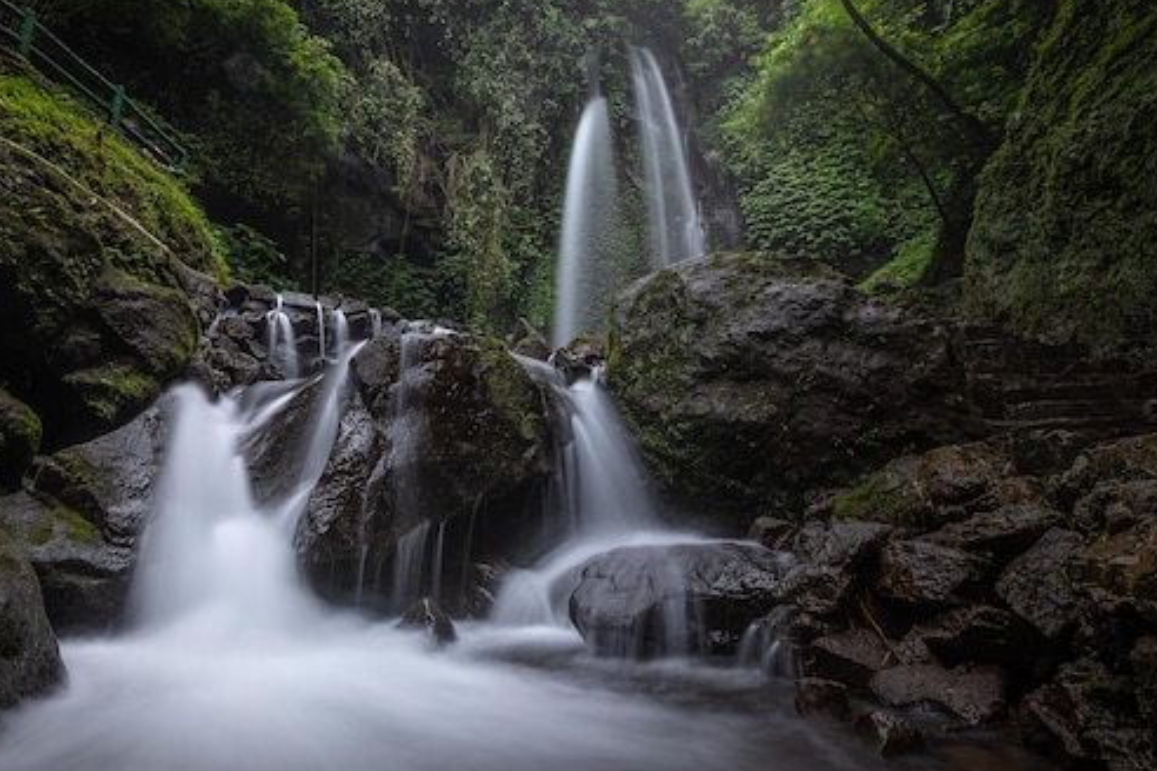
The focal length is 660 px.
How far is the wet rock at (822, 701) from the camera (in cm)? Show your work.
Edges: (794, 695), (850, 704)
True size ≈ 31.3 cm
Apparent size = √((850 − 794)² + (704 − 695)²) = 57 px
Distance = focal length × true size / apparent size = 660 × 31.3 / 57 = 362.4 cm
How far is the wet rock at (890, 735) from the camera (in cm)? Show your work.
Edges: (871, 708), (911, 753)
True size ≈ 27.8 cm
Apparent size = √((911 − 871)² + (753 − 708)²) = 60 px
Distance = focal length × true size / apparent size = 660 × 27.8 / 60 = 305.8 cm
